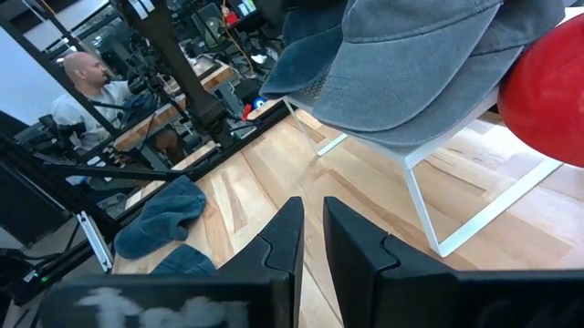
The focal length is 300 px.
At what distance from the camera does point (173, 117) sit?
1.785 meters

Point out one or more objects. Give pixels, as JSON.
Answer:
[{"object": "person", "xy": [87, 87]}]

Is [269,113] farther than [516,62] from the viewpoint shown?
Yes

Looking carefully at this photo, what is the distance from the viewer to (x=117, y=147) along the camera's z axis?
1.720 m

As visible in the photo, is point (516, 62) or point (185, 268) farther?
point (185, 268)

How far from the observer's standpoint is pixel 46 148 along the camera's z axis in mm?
1800

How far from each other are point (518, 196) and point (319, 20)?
30.1cm

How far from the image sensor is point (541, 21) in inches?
8.16

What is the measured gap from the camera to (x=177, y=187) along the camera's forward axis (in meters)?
0.702

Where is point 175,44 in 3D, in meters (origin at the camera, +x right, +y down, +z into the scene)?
(-0.227, -0.238, 0.589)

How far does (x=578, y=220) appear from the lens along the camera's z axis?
285 millimetres

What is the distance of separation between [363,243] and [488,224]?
0.327 m

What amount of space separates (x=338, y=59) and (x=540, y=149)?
0.550 ft

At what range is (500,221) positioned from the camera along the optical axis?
31.9cm

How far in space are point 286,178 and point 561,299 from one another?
55.0cm

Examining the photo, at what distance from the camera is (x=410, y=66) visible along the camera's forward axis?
0.723ft

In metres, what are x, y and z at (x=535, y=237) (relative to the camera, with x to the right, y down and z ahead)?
(0.245, 0.074, 0.292)

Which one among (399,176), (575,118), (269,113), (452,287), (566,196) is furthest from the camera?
(269,113)
